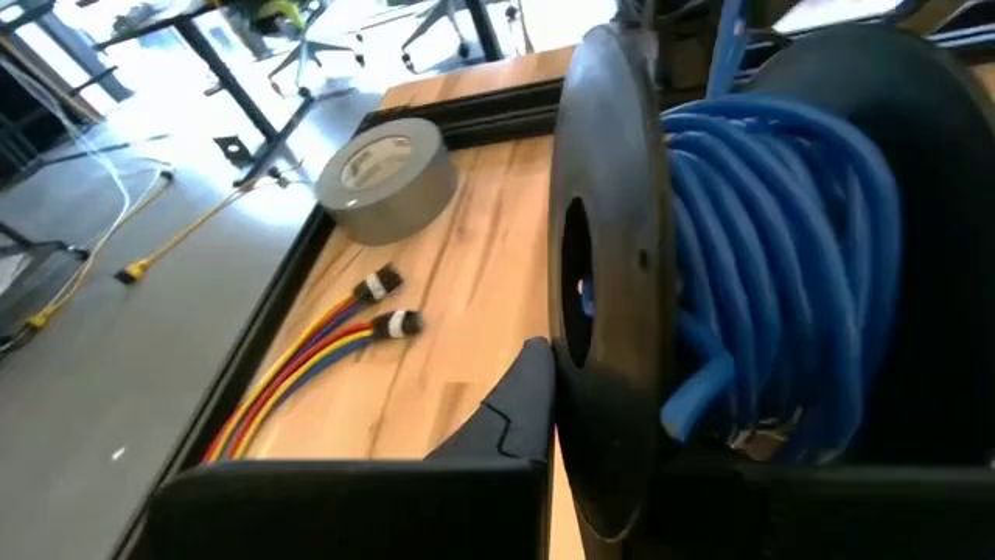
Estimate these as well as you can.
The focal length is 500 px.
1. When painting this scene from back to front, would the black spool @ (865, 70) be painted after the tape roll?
Yes.
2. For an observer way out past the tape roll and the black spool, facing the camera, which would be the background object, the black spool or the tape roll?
The black spool.
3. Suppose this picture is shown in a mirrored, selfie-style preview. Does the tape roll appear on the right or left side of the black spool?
Right.
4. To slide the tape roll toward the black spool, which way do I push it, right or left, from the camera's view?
Right.
